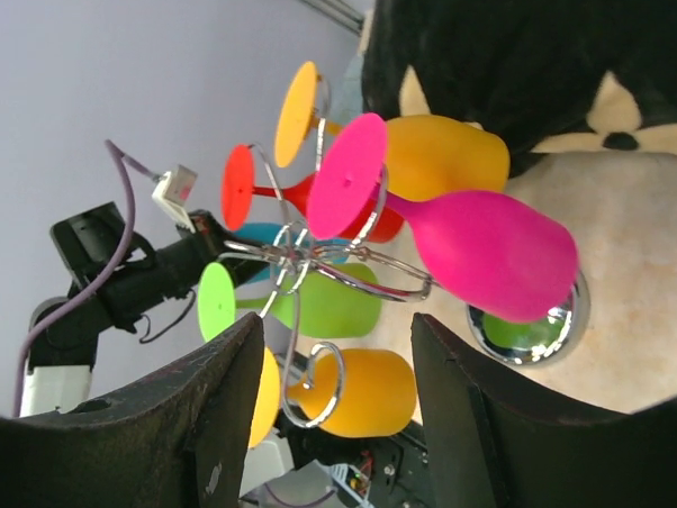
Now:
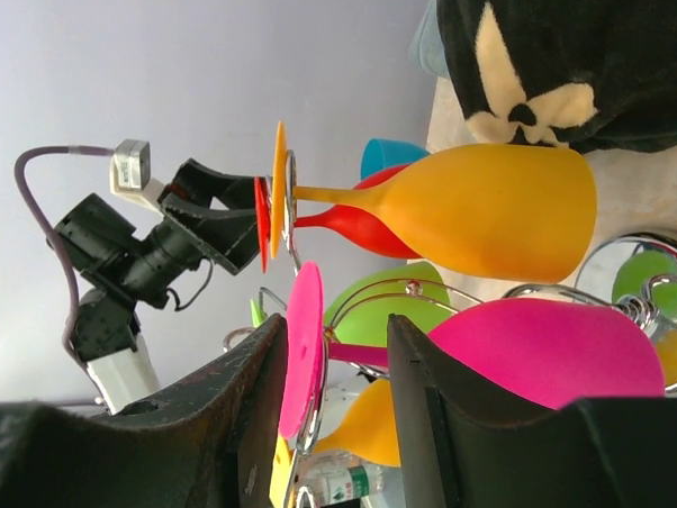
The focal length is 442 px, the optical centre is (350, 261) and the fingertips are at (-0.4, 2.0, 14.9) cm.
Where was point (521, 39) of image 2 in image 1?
[434, 89]
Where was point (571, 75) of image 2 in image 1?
[467, 114]
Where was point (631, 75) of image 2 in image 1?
[507, 103]
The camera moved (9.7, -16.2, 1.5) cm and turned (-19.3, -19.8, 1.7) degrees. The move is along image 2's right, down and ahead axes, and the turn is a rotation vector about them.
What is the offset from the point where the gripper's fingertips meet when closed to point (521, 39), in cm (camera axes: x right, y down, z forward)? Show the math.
Same point in image 1: (434, 89)
Lens distortion: small
Without the rotation = (434, 89) rotated by (19.3, 19.8, -1.7) degrees = (650, -177)
Parallax in y = -177 - 39 = -216 px
Pixels from centre = -177 - 261 = -438 px
Depth = (focal length * move down - pixels from centre * move ahead) / parallax = (442 * (-16.2) - (-438) * 1.5) / (-216) = (-7160.4 - (-657)) / (-216) = -6503.4 / (-216) = 30.1 cm
Right of the camera ~ 11.8 cm
Down from the camera ~ -15.3 cm
Offset = (right, down, depth) - fingertips = (11.8, -15.3, 30.1) - (-0.4, 2.0, 14.9) = (12.2, -17.3, 15.2) cm
Would the fingertips close on that exact spot? no
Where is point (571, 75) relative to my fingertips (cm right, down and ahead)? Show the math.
Same point in image 1: (467, 114)
Lens distortion: small
Without the rotation = (467, 114) rotated by (19.3, 19.8, -1.7) degrees = (701, -146)
Parallax in y = -146 - 75 = -221 px
Pixels from centre = -146 - 261 = -407 px
Depth = (focal length * move down - pixels from centre * move ahead) / parallax = (442 * (-16.2) - (-407) * 1.5) / (-221) = (-7160.4 - (-610.5)) / (-221) = -6549.9 / (-221) = 29.6 cm
Right of the camera ~ 15.0 cm
Down from the camera ~ -12.6 cm
Offset = (right, down, depth) - fingertips = (15.0, -12.6, 29.6) - (-0.4, 2.0, 14.9) = (15.4, -14.6, 14.7) cm
Would the fingertips close on that exact spot? no
